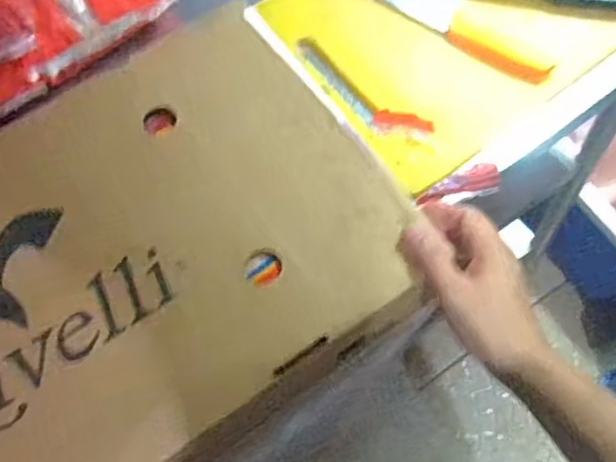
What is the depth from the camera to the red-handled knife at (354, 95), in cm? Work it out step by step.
Opposite edges: (299, 42), (433, 133)
True size parallel to the image plane: about 17.1 cm
Size in pixels = sqrt((433 - 299)^2 + (133 - 42)^2) = 162 px
Focal length: about 640 px
Distance = focal length * true size / size in pixels = 640 * 17.1 / 162 = 67.6 cm
